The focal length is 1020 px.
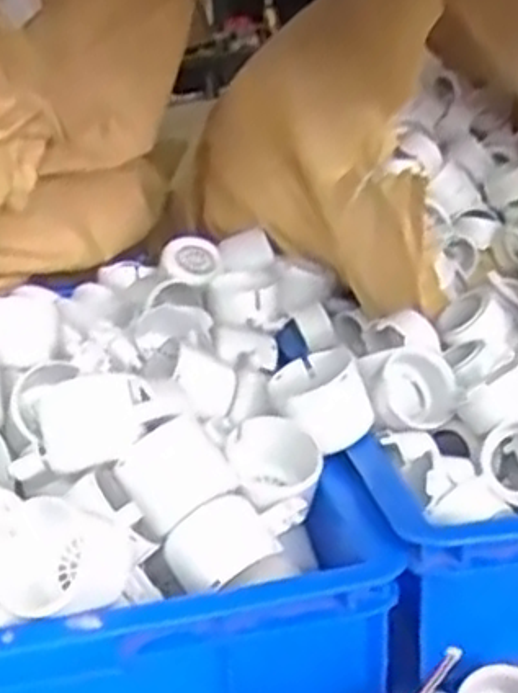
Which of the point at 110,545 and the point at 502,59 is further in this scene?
the point at 502,59

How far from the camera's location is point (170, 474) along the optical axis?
57.1 centimetres

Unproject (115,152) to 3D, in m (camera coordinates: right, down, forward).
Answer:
(-0.133, -0.177, 0.976)

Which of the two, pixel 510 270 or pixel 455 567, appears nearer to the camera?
pixel 455 567

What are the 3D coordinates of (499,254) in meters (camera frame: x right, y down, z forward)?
(0.218, -0.083, 0.924)

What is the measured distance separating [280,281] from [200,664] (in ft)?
1.305

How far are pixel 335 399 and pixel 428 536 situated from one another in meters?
0.121

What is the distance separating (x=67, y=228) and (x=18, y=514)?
493mm

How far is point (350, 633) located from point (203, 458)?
0.130 m

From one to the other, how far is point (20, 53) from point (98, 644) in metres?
0.530

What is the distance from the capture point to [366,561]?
1.734 ft

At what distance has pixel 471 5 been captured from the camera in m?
0.939

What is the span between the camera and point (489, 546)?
52.5cm

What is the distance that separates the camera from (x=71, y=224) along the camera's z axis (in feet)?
3.181

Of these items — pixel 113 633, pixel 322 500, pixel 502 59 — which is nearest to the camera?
pixel 113 633

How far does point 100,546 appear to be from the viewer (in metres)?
0.516

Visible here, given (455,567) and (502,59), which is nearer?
(455,567)

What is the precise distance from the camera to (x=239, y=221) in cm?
97.9

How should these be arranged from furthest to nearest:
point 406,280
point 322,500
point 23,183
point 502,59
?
1. point 502,59
2. point 23,183
3. point 406,280
4. point 322,500

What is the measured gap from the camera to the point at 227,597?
1.688 ft

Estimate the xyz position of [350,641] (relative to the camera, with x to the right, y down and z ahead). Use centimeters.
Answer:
(4.9, 15.9, 53.4)

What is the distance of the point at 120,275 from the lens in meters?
0.906

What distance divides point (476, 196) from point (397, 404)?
35.9 cm
